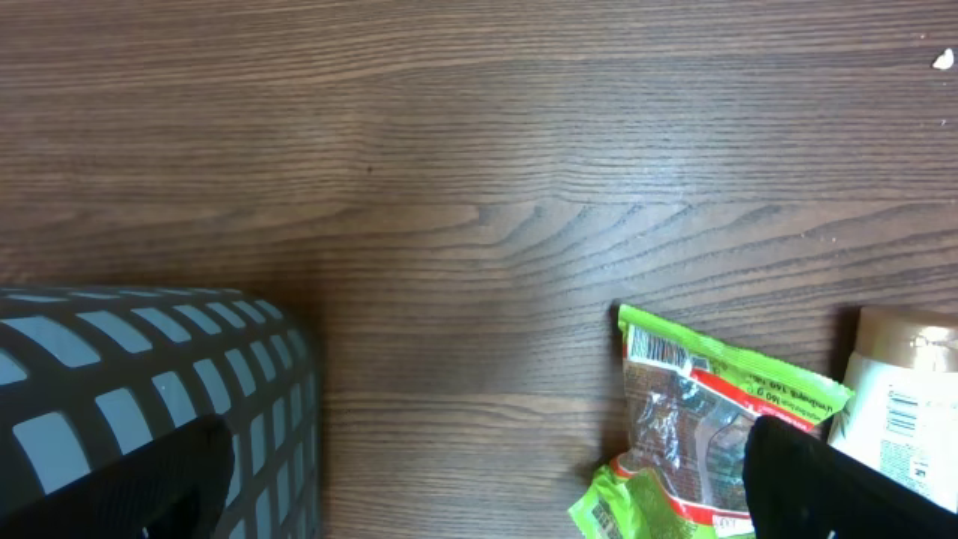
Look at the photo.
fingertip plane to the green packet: 14.7 centimetres
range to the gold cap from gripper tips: 28.6 centimetres
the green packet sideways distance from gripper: 12.6 centimetres right
